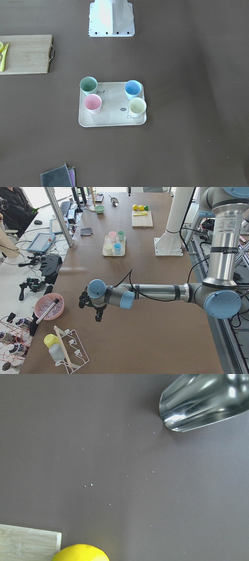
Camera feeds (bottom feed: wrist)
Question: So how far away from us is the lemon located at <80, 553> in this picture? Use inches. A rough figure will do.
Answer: 10 in

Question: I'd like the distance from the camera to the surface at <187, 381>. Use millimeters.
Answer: 274 mm

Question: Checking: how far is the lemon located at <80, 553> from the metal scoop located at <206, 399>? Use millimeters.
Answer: 291 mm

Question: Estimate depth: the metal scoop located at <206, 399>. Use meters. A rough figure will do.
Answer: 0.27 m

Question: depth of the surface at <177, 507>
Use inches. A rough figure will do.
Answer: 11 in

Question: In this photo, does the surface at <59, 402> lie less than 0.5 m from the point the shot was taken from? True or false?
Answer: true

